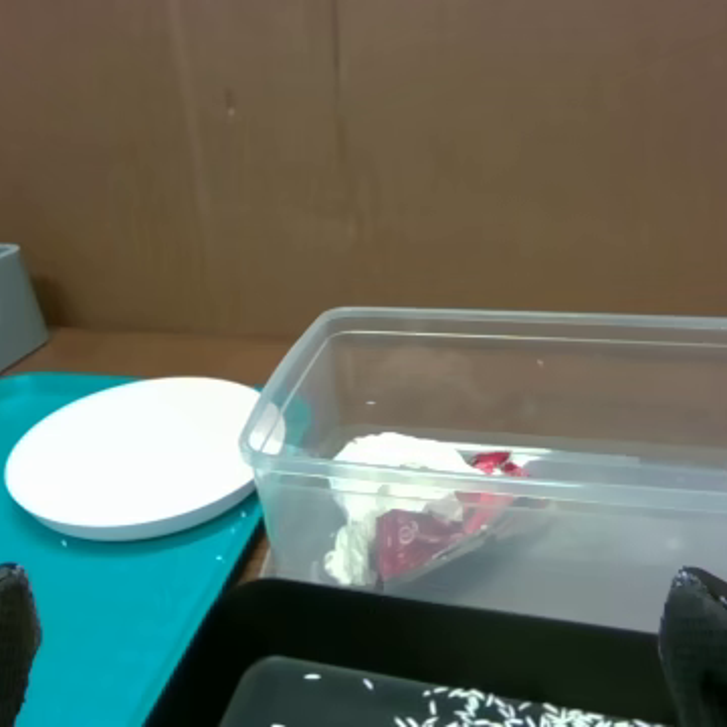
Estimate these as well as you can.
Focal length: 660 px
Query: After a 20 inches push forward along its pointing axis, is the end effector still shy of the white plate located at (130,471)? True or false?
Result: False
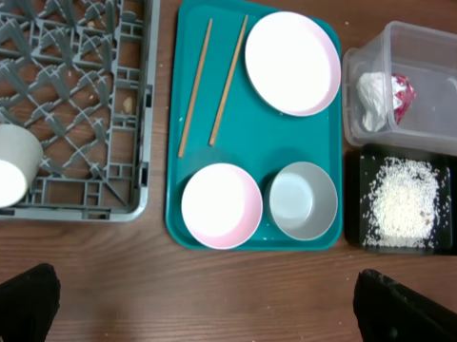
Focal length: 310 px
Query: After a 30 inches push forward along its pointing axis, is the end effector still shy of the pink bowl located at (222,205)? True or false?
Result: False
